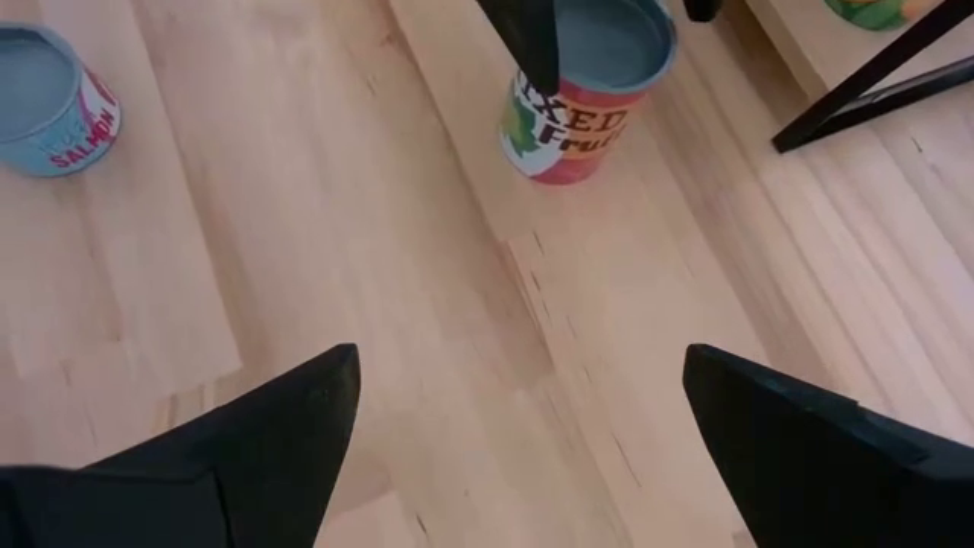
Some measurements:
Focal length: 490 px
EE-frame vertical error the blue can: 2.1 inches up
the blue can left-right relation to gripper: left
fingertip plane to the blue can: 5.9 inches
